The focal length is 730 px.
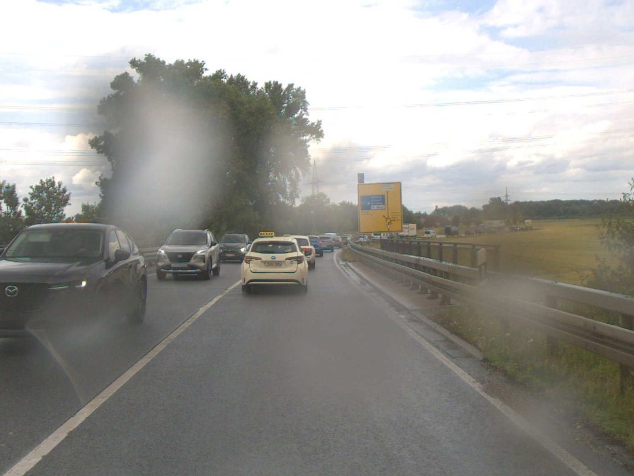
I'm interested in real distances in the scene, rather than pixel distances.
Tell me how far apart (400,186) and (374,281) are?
1837 inches

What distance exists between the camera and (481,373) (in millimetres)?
8444

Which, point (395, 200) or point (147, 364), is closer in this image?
point (147, 364)

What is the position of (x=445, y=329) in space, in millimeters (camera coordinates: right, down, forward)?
(2145, 1451, 12363)

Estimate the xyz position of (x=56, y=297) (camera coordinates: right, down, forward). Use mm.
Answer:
(-3618, 790, 10045)

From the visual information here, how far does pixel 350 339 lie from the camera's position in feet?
36.0

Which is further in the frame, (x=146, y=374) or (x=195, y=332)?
(x=195, y=332)

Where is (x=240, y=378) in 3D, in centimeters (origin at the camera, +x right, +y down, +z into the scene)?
(-83, 145, 797)

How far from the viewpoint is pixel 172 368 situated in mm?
8508

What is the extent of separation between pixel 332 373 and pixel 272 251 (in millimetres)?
10499

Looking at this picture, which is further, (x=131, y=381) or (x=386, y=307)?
(x=386, y=307)

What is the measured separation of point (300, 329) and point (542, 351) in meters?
4.23

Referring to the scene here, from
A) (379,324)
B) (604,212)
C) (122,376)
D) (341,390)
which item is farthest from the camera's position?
(379,324)

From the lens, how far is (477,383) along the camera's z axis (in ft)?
25.3

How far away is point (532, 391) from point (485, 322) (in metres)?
3.42

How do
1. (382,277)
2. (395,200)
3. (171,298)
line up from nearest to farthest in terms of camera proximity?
1. (171,298)
2. (382,277)
3. (395,200)

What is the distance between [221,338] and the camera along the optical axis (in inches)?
434

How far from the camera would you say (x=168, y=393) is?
712 cm

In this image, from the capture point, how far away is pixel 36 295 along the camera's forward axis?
32.8 feet

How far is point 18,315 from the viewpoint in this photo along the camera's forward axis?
9616 millimetres

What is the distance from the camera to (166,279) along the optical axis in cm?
2507

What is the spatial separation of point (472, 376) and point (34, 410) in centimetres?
460

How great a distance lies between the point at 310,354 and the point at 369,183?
60376 mm
